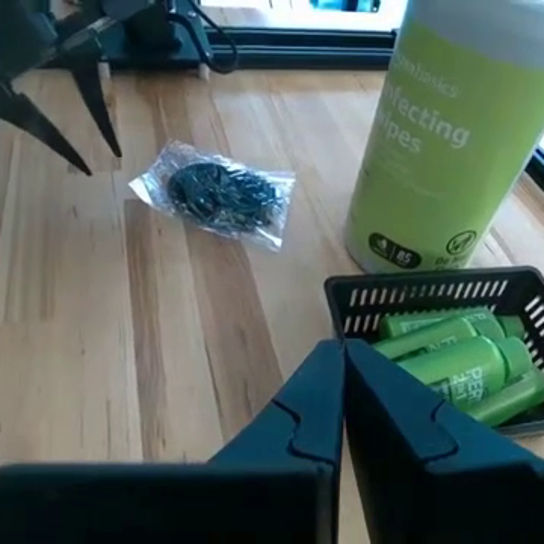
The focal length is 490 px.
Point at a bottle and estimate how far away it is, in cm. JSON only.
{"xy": [491, 55], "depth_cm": 24.5}
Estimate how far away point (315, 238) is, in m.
0.404
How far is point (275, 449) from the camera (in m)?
0.060
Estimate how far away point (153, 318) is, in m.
0.329
